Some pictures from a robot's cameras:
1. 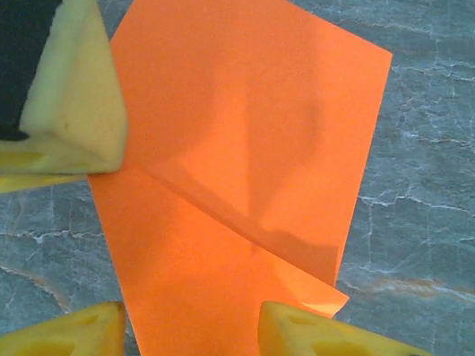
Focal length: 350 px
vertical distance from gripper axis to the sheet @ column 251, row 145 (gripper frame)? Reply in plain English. 0.029 m up relative to the gripper axis.
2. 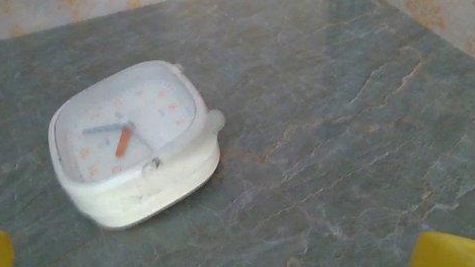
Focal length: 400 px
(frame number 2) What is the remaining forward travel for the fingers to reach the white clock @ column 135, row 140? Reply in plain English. The white clock @ column 135, row 140: 0.125 m.
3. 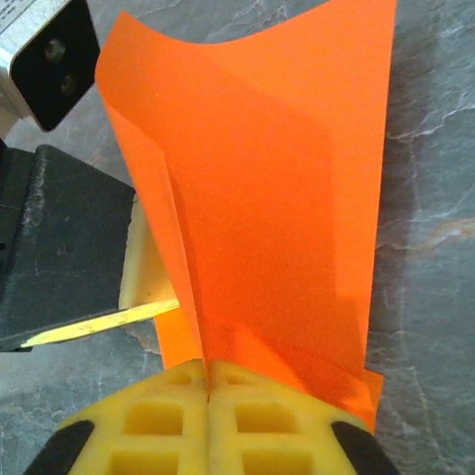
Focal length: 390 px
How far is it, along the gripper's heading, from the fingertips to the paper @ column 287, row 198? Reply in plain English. Roughly 0.045 m ahead of the tips.
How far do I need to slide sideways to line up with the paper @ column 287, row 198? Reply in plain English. Roughly 0.023 m right for the paper @ column 287, row 198.
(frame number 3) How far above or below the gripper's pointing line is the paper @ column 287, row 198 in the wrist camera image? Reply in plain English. Offset is 0.030 m up.
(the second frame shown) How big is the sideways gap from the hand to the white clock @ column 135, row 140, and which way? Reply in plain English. My estimate is 0.044 m left.
